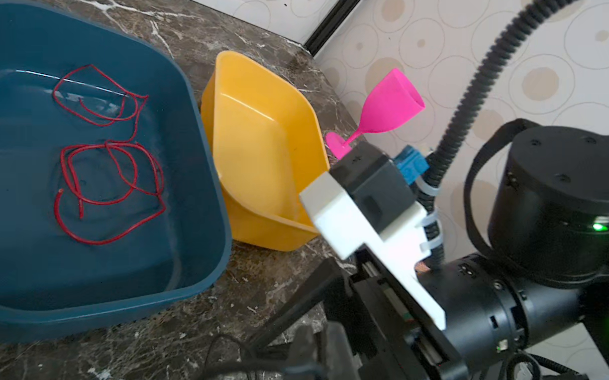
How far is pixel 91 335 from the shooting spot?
0.243 m

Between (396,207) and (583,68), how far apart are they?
63.5cm

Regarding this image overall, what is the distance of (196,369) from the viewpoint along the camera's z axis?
27.5 centimetres

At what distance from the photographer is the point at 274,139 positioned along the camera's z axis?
498 millimetres

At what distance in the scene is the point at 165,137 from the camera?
13.69 inches

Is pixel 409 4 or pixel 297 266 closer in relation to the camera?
pixel 297 266

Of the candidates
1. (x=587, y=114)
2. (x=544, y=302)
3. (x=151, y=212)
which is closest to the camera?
(x=544, y=302)

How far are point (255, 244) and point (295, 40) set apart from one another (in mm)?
642

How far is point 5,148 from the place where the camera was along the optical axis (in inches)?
10.26

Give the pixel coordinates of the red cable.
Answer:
(110, 186)

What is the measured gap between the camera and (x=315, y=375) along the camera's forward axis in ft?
0.257

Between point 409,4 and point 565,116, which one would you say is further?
point 409,4

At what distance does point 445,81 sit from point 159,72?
0.586 meters

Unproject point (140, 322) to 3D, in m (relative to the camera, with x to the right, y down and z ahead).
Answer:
(-0.120, 0.090, 0.266)

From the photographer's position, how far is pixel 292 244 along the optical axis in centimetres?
37.2

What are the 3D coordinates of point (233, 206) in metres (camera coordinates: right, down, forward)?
(-0.063, 0.012, 0.307)

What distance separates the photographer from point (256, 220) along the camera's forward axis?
0.319 metres

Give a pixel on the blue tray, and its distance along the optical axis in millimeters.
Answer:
(74, 322), 194 millimeters

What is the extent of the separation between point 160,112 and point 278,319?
0.246 metres
